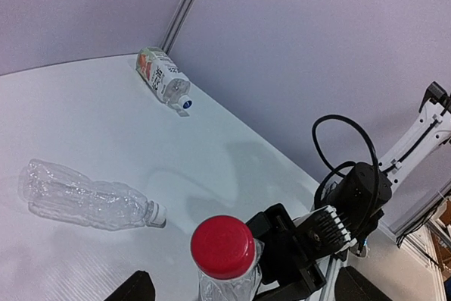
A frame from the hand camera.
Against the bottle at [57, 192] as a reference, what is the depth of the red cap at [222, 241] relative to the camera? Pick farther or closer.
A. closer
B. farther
A
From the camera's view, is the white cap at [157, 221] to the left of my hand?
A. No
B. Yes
B
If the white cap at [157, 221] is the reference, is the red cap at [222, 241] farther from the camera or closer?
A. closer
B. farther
A
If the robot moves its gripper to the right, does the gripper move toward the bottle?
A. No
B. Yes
A
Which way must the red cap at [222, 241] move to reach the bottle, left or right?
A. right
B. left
B
